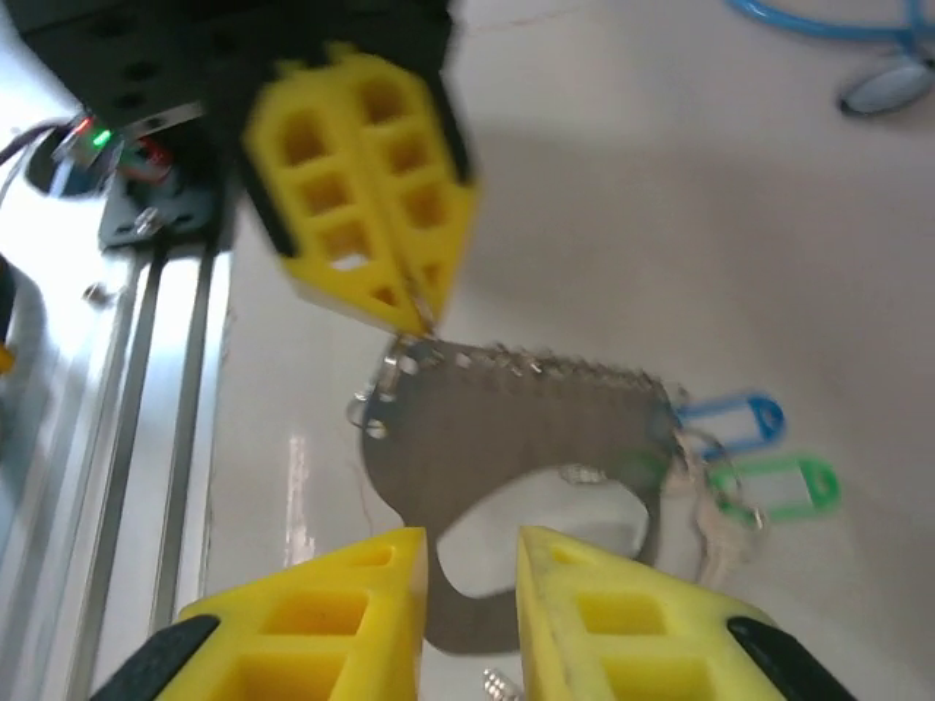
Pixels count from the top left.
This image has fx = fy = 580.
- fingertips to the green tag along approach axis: 10.6 centimetres.
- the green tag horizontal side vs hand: Right.
